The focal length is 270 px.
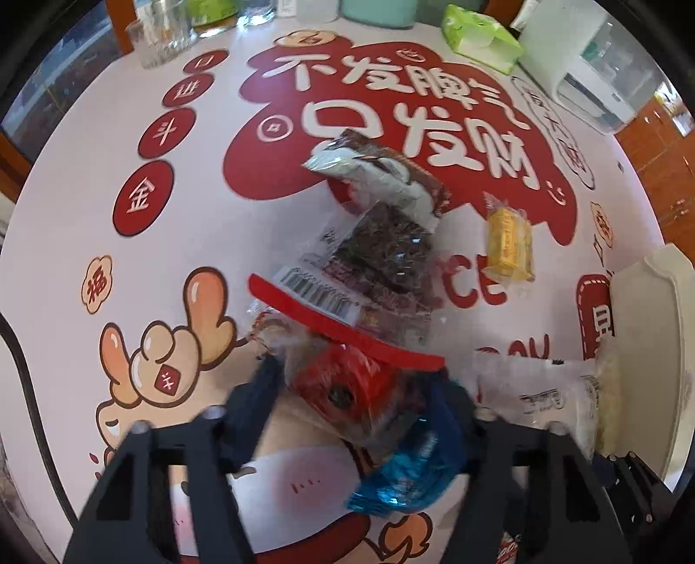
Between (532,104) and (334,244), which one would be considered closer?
(334,244)

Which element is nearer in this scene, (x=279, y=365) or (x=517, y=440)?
(x=517, y=440)

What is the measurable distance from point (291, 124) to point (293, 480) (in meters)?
0.223

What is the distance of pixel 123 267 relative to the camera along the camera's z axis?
0.124 meters

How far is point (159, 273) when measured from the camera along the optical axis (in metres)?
0.127

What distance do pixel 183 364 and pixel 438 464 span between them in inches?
5.14

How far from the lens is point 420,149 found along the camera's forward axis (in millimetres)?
167

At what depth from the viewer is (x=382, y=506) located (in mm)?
85

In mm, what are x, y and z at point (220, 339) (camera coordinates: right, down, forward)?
(-63, 23, 124)

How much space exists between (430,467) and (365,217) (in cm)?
11.6

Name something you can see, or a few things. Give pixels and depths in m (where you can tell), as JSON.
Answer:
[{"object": "green tissue box", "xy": [478, 34]}, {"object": "brown-and-white pack", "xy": [382, 177], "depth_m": 0.131}, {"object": "yellow snack", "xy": [507, 243], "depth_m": 0.136}, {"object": "round printed table", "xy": [87, 261]}, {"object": "blue foil snack", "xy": [407, 476], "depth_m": 0.089}, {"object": "red-wrapped snack", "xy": [344, 386], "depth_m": 0.096}]

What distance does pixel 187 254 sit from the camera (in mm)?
131

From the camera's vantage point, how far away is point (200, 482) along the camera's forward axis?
46 millimetres

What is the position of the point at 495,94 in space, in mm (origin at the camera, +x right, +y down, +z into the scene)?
(179, -238, 213)

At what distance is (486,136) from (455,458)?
0.803ft

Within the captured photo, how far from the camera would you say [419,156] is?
0.165 metres

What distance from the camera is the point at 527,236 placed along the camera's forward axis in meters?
0.139
